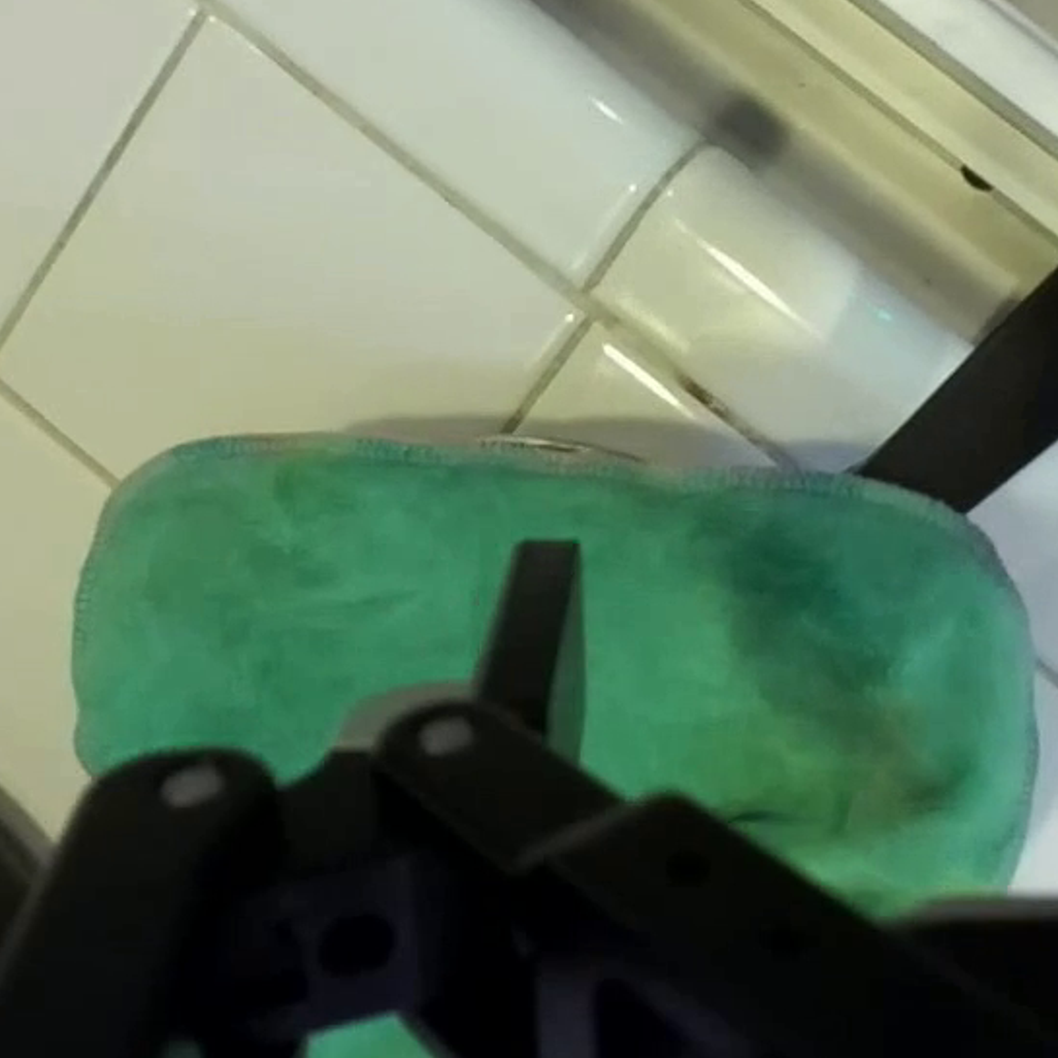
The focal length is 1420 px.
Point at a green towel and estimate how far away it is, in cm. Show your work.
Pixel: (804, 614)
Edges: (90, 557), (1034, 726)
Span in the image = sqrt((1034 - 90)**2 + (726 - 557)**2) = 959 px
Actual span ~ 17.2 cm
Distance = focal length * actual span / span in the image = 1420 * 17.2 / 959 = 25.5 cm
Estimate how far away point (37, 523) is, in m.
0.349
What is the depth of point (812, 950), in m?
0.084
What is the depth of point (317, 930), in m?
0.111
